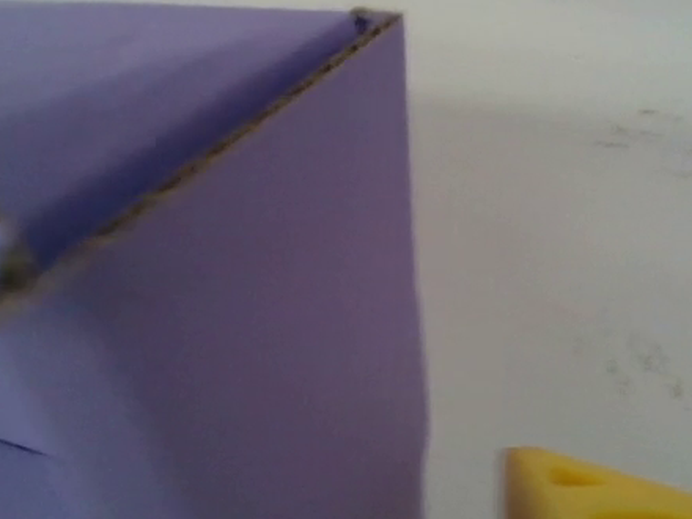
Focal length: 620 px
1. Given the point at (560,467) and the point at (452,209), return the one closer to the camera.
the point at (560,467)
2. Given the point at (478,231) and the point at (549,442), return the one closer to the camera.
the point at (549,442)
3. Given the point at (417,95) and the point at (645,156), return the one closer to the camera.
the point at (645,156)
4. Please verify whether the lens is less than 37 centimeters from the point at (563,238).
yep
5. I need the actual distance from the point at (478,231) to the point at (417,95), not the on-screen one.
10 centimeters
